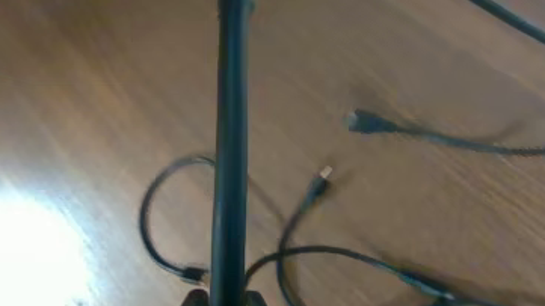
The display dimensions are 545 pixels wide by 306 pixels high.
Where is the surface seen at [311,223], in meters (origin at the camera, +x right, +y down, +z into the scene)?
(0.036, 0.067, 0.472)

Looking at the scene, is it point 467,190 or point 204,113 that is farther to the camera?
point 204,113

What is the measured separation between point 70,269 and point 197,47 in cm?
28.9

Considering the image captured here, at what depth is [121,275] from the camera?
50.2cm

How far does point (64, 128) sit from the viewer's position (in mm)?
581

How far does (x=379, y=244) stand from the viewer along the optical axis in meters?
0.452

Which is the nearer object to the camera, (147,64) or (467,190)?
(467,190)

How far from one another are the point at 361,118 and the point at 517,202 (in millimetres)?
153

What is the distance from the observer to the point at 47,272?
0.524 m

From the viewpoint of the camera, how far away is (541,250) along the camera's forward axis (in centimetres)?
42.1

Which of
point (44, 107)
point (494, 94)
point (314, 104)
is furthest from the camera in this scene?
point (44, 107)

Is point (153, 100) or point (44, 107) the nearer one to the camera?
point (153, 100)

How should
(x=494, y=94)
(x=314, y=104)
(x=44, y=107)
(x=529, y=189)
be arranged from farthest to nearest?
(x=44, y=107), (x=314, y=104), (x=494, y=94), (x=529, y=189)

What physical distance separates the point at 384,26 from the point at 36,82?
0.437m

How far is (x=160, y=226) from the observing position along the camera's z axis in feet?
1.666

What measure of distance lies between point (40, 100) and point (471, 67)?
50.3cm

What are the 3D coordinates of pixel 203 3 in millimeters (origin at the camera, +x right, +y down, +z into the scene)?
(-85, -182, 587)

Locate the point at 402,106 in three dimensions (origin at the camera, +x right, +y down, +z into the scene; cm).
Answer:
(12.4, -4.5, 48.7)

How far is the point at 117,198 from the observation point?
53.2cm

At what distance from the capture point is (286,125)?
20.10 inches

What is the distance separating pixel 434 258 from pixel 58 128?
44.5cm

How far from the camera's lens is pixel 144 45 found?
58.9 cm

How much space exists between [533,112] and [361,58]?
0.535 ft
